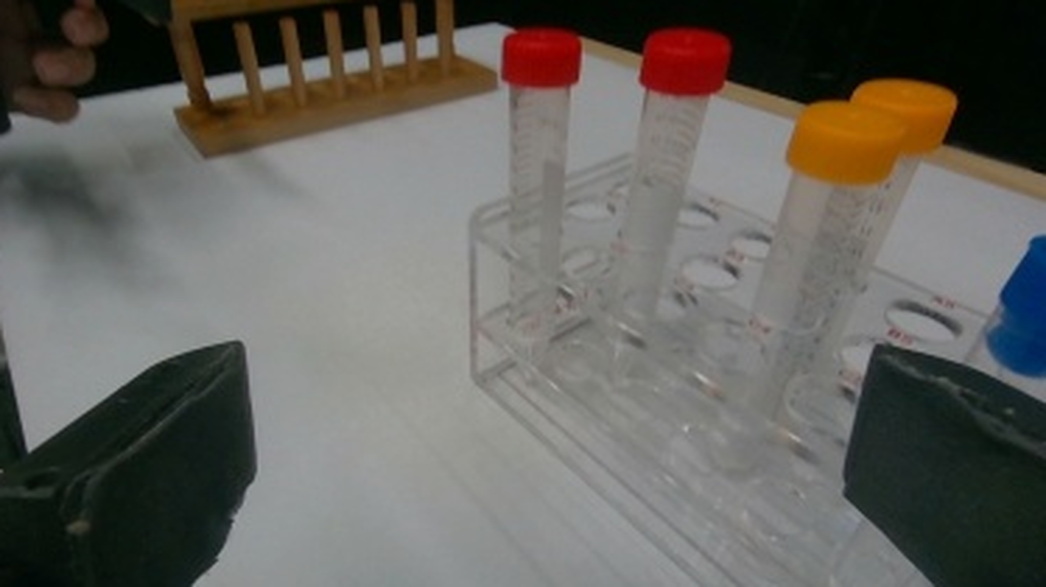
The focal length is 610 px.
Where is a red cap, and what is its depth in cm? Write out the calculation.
Position in the image: (686, 54)
Opposite edges: (644, 61), (728, 61)
Size in pixels = 728 - 644 = 84 px
True size ≈ 2.0 cm
Distance from the camera = focal length · true size / size in pixels = 610 · 2.0 / 84 = 14.5 cm
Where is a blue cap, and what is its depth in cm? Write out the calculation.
Position in the image: (1036, 336)
Opposite edges: (1033, 241), (1033, 375)
Size in pixels = 375 - 241 = 134 px
True size ≈ 2.2 cm
Distance from the camera = focal length · true size / size in pixels = 610 · 2.2 / 134 = 10.0 cm
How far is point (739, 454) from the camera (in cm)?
16.5
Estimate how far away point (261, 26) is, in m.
1.052
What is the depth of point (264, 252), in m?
0.309
